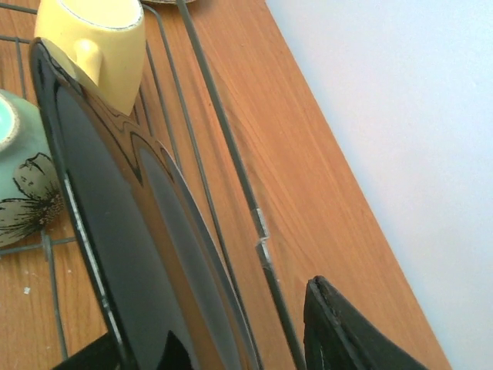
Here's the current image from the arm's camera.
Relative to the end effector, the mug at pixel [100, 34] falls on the left.
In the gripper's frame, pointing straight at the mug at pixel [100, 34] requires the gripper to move up.
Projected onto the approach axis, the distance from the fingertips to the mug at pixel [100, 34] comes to 0.146 m.
